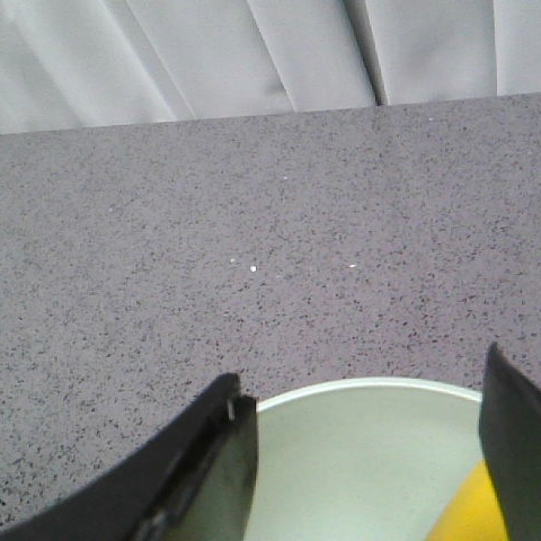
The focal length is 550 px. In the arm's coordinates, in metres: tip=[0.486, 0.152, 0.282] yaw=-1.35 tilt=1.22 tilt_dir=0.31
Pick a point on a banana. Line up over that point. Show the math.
Banana: at (471, 517)
Spot straight below the gripper: below the picture
Gap right in the picture ≈ 0.014 m
Gap up in the picture ≈ 0.000 m
Picture right, in the arm's axes = (cos(yaw), sin(yaw)) = (cos(-1.35), sin(-1.35)) = (0.219, -0.976)
Picture up, in the arm's axes = (-sin(yaw), cos(yaw)) = (0.976, 0.219)
Move = gap right · picture right + gap up · picture up = 0.014 · (0.219, -0.976) + 0.000 · (0.976, 0.219) = (0.003, -0.014) m
New position = tip + move = (0.486, 0.152) + (0.003, -0.014) = (0.489, 0.138) m
Distance to move = √(0.003² + (-0.014)²) = 0.014 m
Lined up to begin with (within 0.02 m)? 0.014 < 0.02, so yes
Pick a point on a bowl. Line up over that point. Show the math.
Bowl: at (365, 457)
Spot straight below the gripper: below the picture
Gap right in the picture ≈ -0.023 m
Gap up in the picture ≈ 0.040 m
Picture right, in the arm's axes = (cos(yaw), sin(yaw)) = (cos(-1.35), sin(-1.35)) = (0.219, -0.976)
Picture up, in the arm's axes = (-sin(yaw), cos(yaw)) = (0.976, 0.219)
Move = gap right · picture right + gap up · picture up = -0.023 · (0.219, -0.976) + 0.040 · (0.976, 0.219) = (0.034, 0.031) m
New position = tip + move = (0.486, 0.152) + (0.034, 0.031) = (0.520, 0.183) m
Distance to move = √(0.034² + 0.031²) = 0.046 m
Lined up to begin with (within 0.02 m)? 0.046 ≥ 0.02, so no
